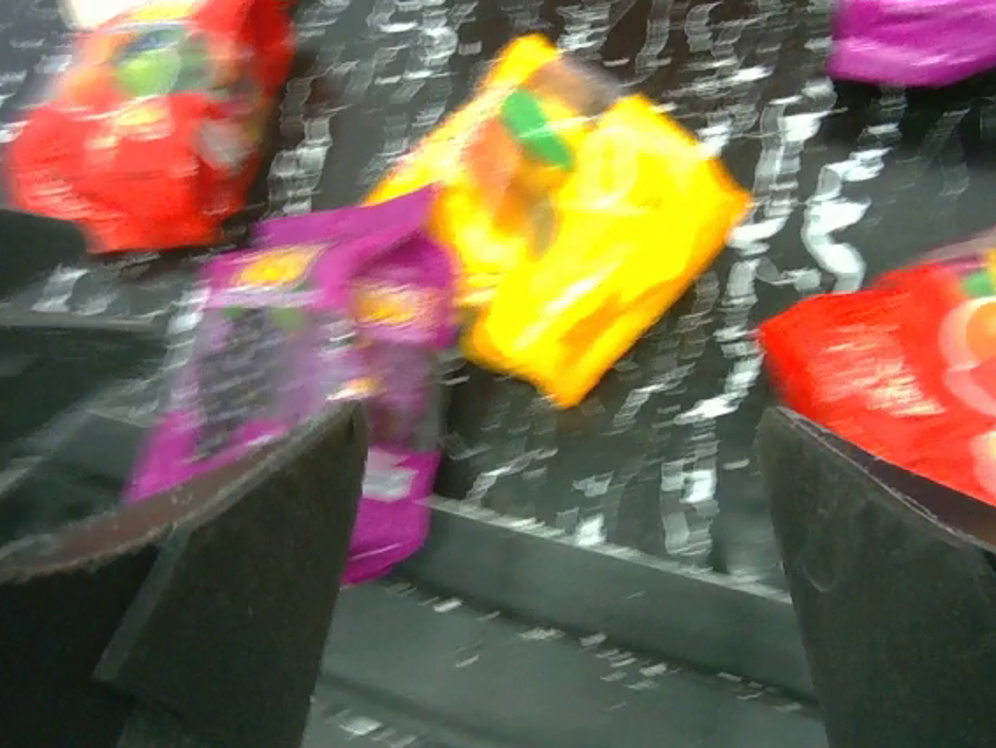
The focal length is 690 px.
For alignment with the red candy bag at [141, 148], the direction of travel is left.
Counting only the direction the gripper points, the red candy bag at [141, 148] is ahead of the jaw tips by 10.1 inches.
